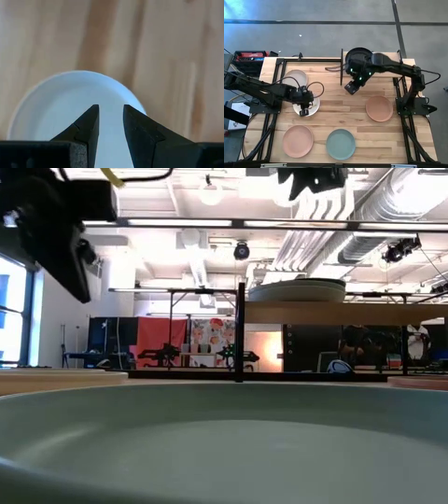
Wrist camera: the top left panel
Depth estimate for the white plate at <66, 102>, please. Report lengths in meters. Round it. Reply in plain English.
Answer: Roughly 0.22 m.
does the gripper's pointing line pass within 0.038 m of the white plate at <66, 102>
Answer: no
